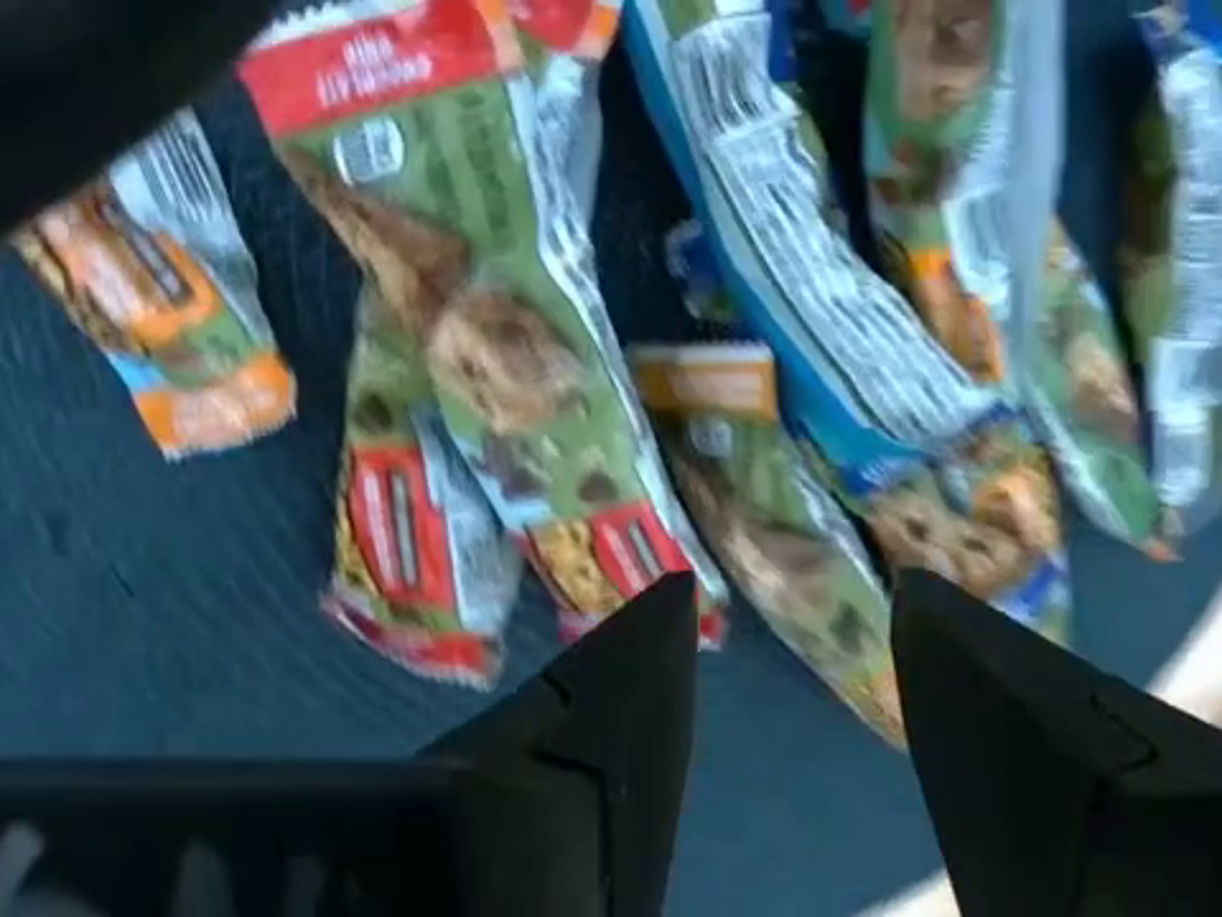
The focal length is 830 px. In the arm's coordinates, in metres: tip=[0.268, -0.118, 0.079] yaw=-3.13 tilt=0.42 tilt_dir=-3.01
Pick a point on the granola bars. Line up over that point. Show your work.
Granola bars: pixel (747, 383)
Spot straight below the gripper: (662, 486)
Error right in the picture ≈ 0.019 m
Error up in the picture ≈ 0.018 m
Picture right, in the arm's axes = (cos(yaw), sin(yaw)) = (cos(-3.13), sin(-3.13)) = (-1.000, -0.012)
Picture up, in the arm's axes = (-sin(yaw), cos(yaw)) = (0.012, -1.000)
Move = error right × picture right + error up × picture up = 0.019 × (-1.000, -0.012) + 0.018 × (0.012, -1.000) = (-0.019, -0.018) m
New position = tip + move = (0.268, -0.118) + (-0.019, -0.018) = (0.249, -0.136) m
Distance to move = √((-0.019)² + (-0.018)²) = 0.026 m
Lined up already (within 0.02 m)? 0.026 ≥ 0.02, so no
